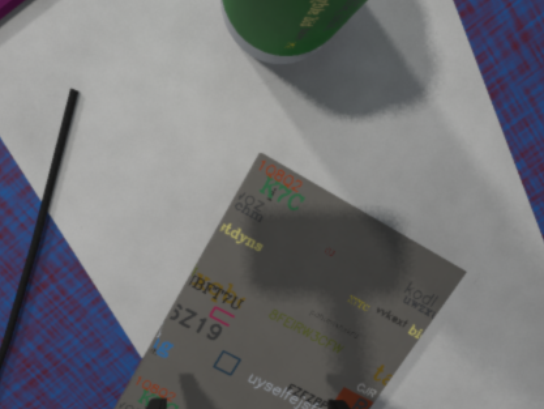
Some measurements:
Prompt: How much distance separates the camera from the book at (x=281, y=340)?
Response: Roughly 19.0cm.

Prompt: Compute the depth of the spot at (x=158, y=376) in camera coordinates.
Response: It's about 18.3cm away.

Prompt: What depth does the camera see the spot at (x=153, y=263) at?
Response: Roughly 18.5cm from the viewpoint.

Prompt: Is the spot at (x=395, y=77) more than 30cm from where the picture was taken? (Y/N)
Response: N

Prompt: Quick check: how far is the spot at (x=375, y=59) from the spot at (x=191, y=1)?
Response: Close to 9.3cm.

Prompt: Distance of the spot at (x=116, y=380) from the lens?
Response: 19.3cm from the camera.

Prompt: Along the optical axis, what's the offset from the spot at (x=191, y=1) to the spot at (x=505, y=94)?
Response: It's 3.1cm deeper.

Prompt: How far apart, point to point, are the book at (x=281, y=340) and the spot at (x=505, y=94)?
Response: My estimate is 17.0cm.

